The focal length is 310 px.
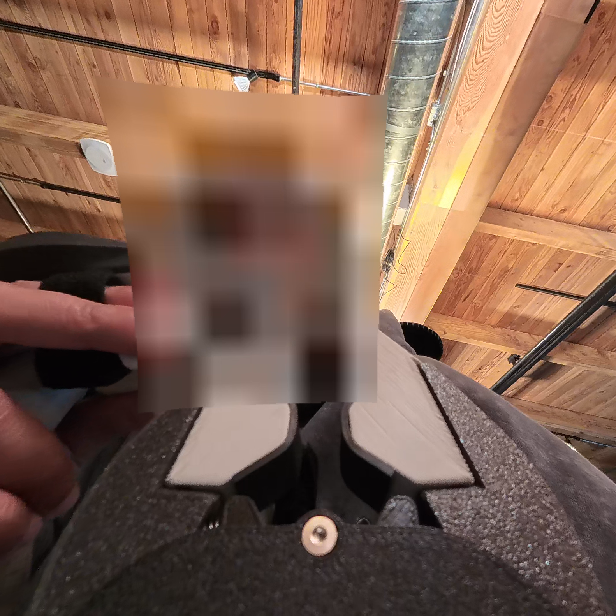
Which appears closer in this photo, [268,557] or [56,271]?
[268,557]

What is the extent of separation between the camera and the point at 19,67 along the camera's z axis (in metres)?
2.679

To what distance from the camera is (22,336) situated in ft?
0.324

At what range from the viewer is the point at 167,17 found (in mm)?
2250

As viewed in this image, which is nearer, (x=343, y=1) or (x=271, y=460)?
(x=271, y=460)

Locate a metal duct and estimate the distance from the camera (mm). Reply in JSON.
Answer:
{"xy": [415, 60], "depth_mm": 1429}

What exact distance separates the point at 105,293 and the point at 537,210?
10.320ft

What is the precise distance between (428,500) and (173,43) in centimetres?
305.4

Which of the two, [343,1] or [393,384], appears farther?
[343,1]

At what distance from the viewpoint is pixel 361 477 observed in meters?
0.069

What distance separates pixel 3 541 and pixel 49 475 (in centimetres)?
1.8

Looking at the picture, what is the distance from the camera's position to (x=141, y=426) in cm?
14.4

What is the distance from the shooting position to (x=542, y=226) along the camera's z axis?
7.962 feet

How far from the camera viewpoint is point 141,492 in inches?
2.37

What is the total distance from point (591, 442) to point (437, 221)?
4735mm

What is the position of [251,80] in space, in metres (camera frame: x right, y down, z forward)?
(-0.365, -1.509, 2.268)

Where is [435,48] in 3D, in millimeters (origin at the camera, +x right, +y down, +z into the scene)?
(552, -1091, 1400)

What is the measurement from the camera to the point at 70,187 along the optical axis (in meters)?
3.333
